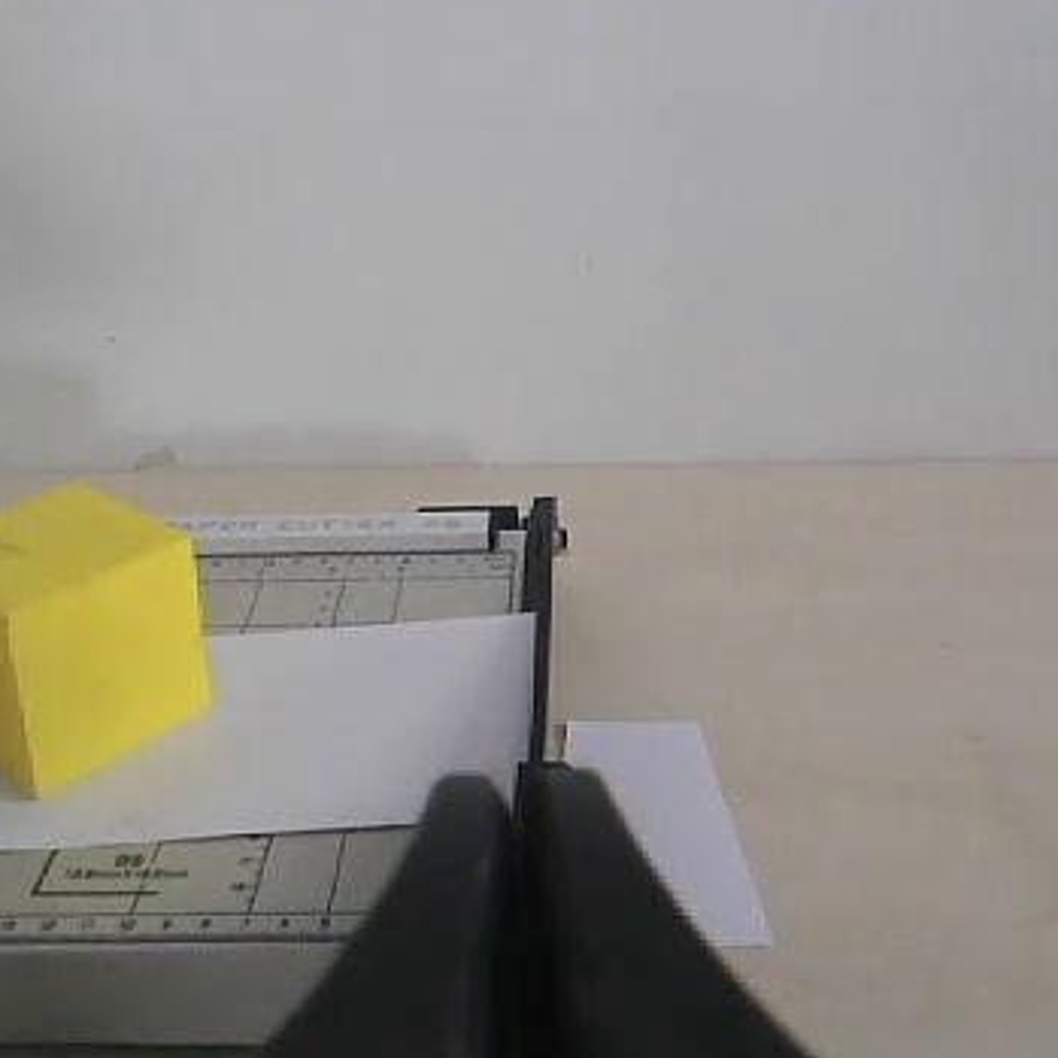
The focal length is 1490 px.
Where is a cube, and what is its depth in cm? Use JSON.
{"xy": [53, 604], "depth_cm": 40.8}
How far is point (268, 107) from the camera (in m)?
0.624
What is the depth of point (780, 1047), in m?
0.079
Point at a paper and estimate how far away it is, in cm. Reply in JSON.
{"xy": [334, 726], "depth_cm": 45.4}
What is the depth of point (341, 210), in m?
0.644
